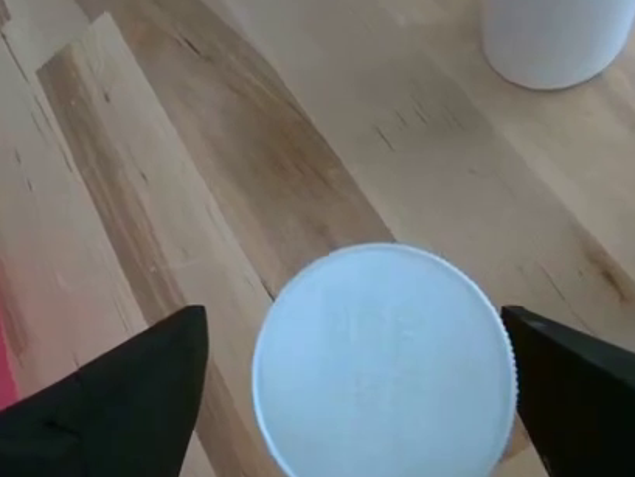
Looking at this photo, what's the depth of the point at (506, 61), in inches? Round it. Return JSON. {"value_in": 6}
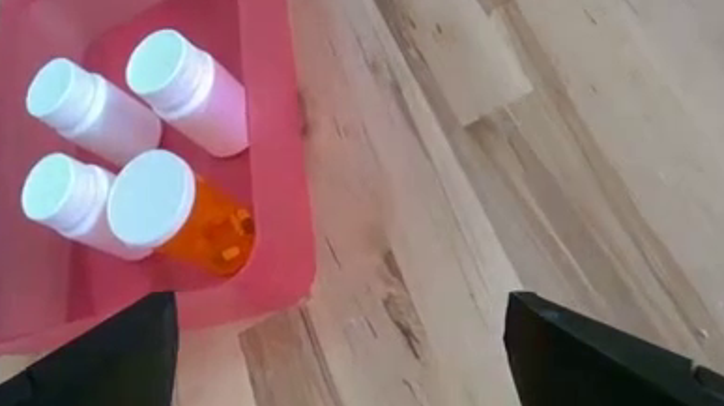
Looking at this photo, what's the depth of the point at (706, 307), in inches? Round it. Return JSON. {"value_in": 9}
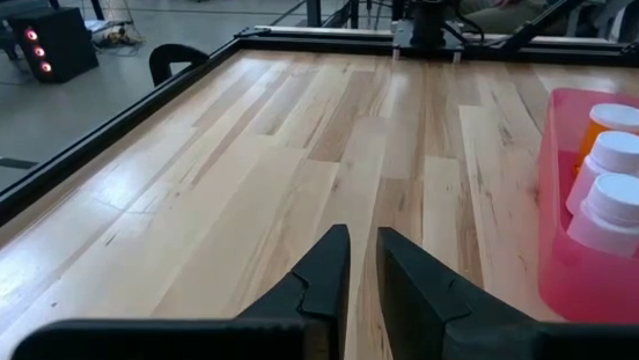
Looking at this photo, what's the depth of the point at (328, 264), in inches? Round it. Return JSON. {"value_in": 3}
